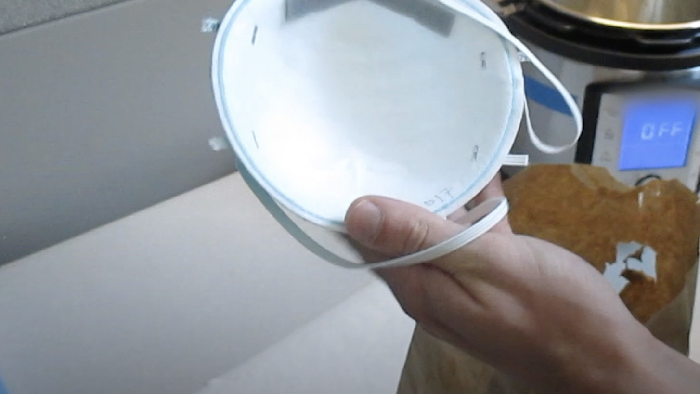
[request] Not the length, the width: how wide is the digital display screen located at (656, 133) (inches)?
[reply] approximately 3.0in
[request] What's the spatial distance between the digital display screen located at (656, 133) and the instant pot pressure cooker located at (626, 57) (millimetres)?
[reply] approximately 97mm
